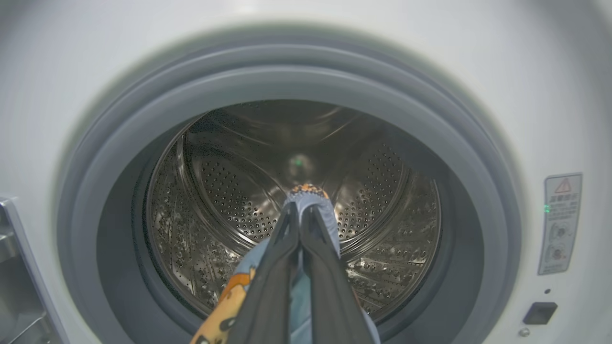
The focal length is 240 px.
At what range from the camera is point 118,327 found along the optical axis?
0.564 ft

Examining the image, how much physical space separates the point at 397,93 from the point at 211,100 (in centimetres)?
8.5

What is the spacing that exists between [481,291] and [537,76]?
5.08 inches

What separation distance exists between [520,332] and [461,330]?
0.051 m

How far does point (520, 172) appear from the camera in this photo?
124 millimetres

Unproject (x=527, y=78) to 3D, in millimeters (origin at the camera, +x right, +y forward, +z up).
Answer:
(106, 108, 43)

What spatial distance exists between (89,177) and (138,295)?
0.146 meters

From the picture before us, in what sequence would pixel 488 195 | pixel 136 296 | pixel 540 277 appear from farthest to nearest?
pixel 136 296 > pixel 540 277 > pixel 488 195

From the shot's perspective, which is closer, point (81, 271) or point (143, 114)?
point (143, 114)

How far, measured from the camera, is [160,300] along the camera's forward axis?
230mm

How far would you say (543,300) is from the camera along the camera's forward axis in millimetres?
157

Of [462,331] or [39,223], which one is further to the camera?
[462,331]

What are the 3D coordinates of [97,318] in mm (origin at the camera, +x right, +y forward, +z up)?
(-145, 158, -105)

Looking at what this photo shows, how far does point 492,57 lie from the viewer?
10.4 centimetres

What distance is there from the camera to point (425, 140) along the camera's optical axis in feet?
0.375

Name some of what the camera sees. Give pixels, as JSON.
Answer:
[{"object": "grey ring", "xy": [306, 81]}]

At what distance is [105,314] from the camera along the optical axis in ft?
0.534

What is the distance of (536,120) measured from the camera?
11.5 cm
